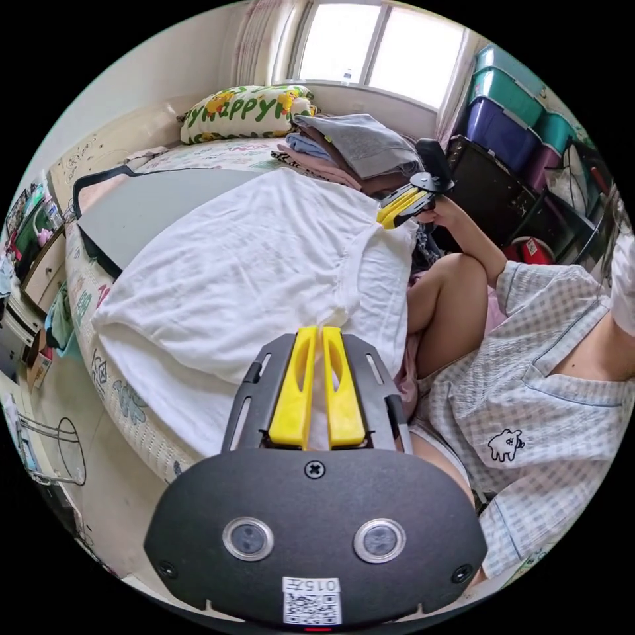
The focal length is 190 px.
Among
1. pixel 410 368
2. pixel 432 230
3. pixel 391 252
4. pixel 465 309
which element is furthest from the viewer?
pixel 432 230

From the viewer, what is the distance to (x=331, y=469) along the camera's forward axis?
1.75 inches

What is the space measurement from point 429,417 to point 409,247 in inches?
14.21

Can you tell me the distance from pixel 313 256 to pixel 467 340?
0.39 m

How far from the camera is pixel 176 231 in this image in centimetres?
23.4

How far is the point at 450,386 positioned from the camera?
1.065 ft

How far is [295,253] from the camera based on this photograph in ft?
0.82

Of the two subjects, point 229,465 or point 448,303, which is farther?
point 448,303

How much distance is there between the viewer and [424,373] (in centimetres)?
45.4

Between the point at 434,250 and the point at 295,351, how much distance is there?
874 millimetres

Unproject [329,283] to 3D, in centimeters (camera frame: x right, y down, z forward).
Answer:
(1.0, -5.0, 22.9)

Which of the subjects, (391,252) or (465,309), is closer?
(391,252)

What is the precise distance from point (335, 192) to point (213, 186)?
0.33 metres

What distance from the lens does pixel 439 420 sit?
29.7 centimetres

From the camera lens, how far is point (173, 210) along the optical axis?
298 mm

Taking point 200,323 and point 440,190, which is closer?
point 200,323

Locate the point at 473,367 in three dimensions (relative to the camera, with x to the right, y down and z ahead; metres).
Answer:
(0.303, 0.087, 0.288)

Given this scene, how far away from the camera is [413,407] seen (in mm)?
425

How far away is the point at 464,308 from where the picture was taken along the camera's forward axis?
1.167 ft

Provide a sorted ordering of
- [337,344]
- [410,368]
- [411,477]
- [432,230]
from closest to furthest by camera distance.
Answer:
1. [411,477]
2. [337,344]
3. [410,368]
4. [432,230]

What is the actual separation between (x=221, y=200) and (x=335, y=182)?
34.6 cm

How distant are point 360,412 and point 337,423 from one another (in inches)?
0.41

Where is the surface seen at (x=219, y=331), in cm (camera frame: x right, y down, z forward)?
(-10.8, 0.9, 18.1)
